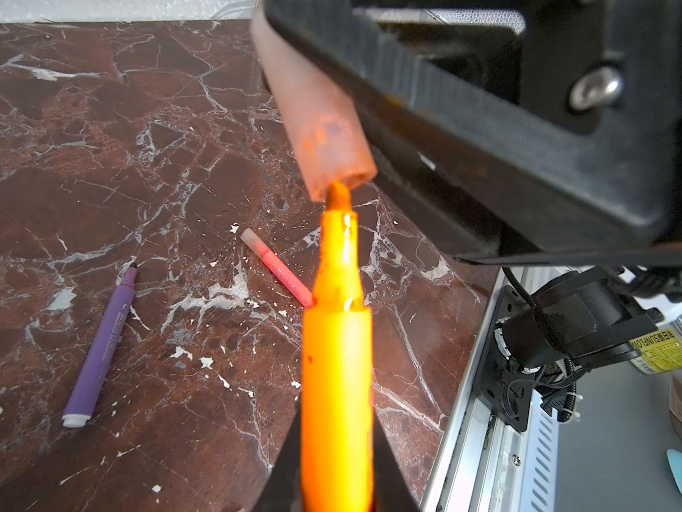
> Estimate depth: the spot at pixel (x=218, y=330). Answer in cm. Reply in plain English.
Measured from the camera, the spot at pixel (x=218, y=330) is 26.8cm away.
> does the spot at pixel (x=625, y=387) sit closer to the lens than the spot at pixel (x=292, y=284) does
no
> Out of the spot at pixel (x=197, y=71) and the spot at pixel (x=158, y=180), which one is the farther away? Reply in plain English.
Out of the spot at pixel (x=197, y=71) and the spot at pixel (x=158, y=180), the one further from the camera is the spot at pixel (x=197, y=71).
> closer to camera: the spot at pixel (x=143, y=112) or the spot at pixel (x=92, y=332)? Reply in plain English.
From the camera's viewpoint, the closer of the spot at pixel (x=143, y=112) and the spot at pixel (x=92, y=332) is the spot at pixel (x=92, y=332).
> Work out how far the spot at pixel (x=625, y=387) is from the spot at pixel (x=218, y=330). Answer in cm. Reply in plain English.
A straight line from the spot at pixel (x=625, y=387) to the spot at pixel (x=218, y=330) would be 59.6cm long.
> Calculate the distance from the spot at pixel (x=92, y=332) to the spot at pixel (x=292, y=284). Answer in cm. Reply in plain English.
The distance from the spot at pixel (x=92, y=332) to the spot at pixel (x=292, y=284) is 17.1cm.
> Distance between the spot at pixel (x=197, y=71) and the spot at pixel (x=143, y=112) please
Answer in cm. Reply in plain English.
Taking depth into account, the spot at pixel (x=197, y=71) and the spot at pixel (x=143, y=112) are 14.1cm apart.
